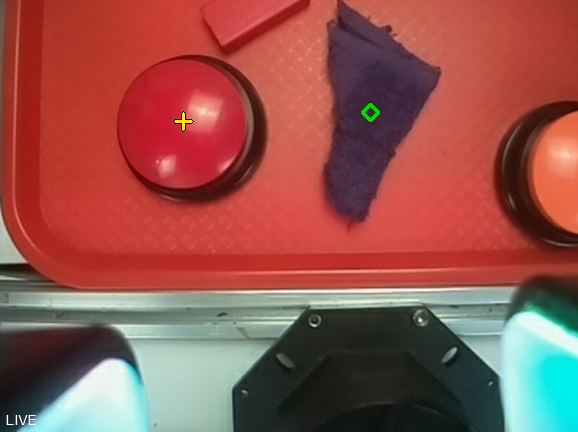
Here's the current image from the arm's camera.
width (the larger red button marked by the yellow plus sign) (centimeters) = 7.3
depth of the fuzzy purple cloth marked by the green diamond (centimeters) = 27.6
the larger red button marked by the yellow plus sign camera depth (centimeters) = 25.2
